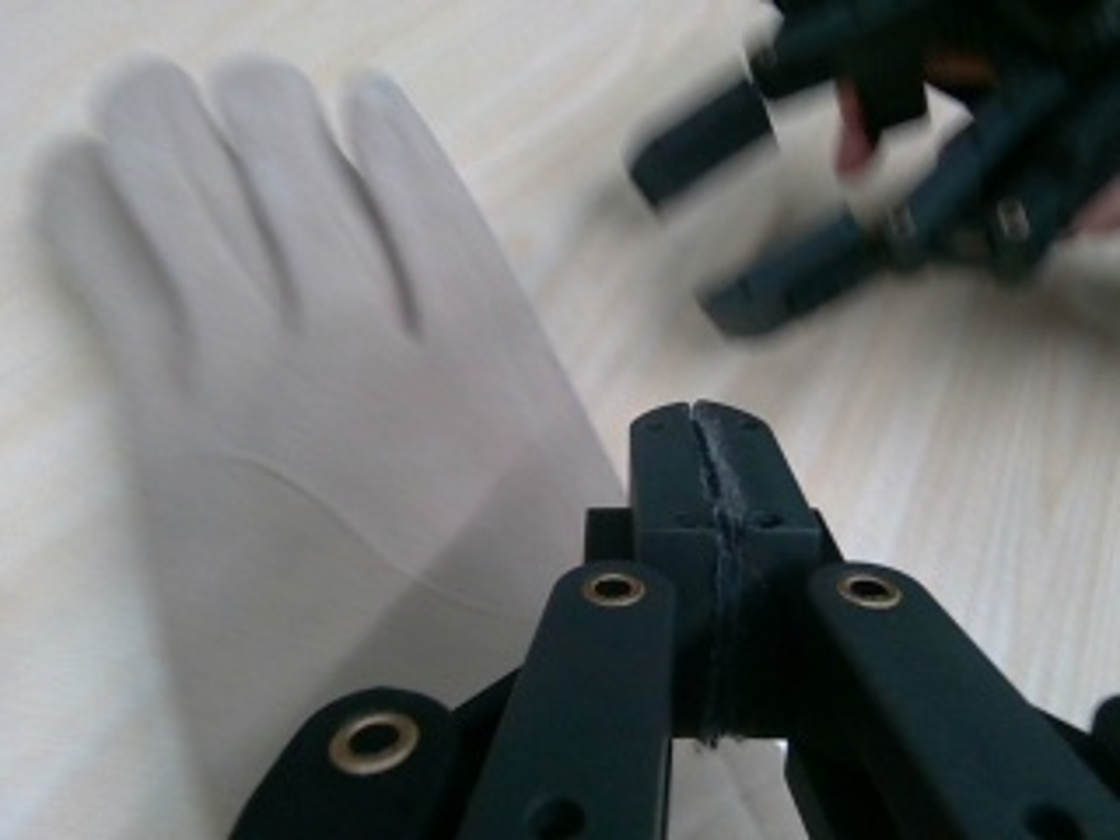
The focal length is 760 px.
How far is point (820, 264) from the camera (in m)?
0.176
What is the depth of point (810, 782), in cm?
7.4
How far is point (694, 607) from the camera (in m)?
0.080
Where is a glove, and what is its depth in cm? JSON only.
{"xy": [288, 421], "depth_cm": 17.6}
